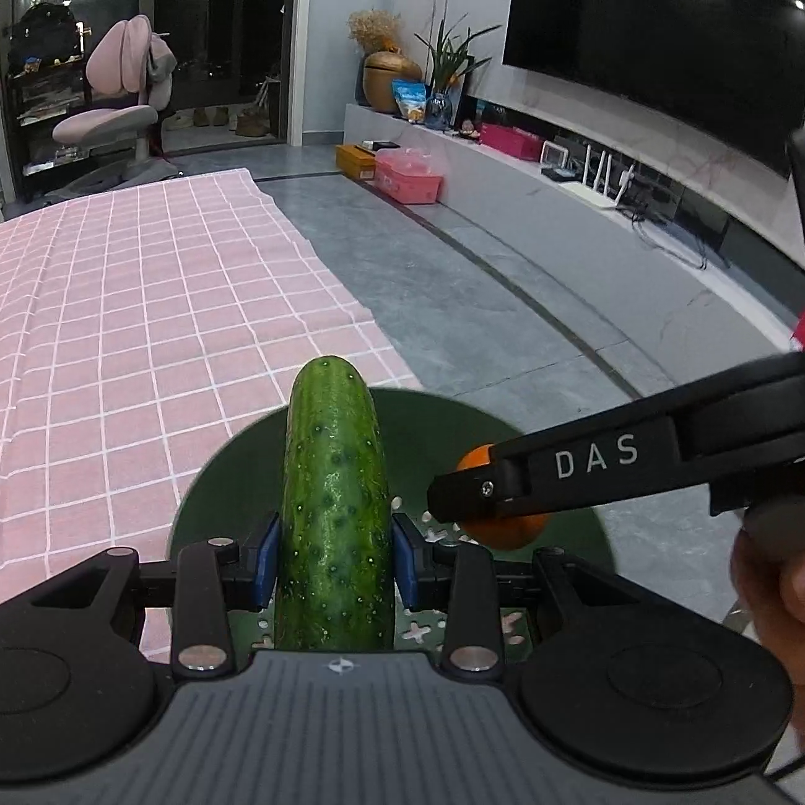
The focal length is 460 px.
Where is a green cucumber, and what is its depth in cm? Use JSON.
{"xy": [334, 508], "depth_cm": 12.4}
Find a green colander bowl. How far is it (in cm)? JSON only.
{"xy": [226, 483], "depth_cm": 21.2}
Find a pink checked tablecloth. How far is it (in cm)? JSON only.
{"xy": [89, 347], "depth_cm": 38.0}
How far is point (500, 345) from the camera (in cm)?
111.0
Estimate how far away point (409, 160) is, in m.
1.75
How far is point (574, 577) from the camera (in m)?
0.09
